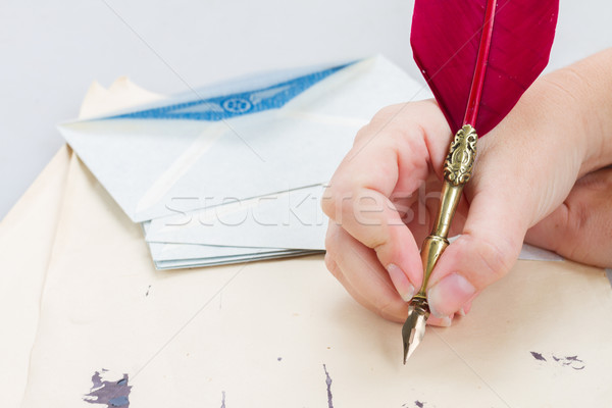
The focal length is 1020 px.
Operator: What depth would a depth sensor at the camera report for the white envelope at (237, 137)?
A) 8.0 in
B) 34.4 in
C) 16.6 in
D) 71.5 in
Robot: C
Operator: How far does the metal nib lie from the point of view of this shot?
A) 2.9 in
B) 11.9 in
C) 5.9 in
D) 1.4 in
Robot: B
